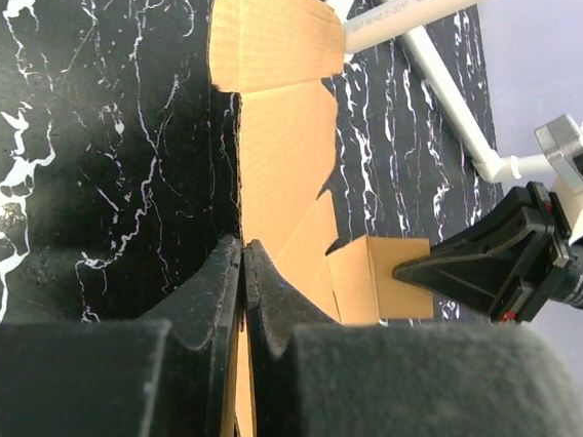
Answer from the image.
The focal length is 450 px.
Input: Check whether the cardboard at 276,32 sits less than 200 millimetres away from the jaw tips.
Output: Yep
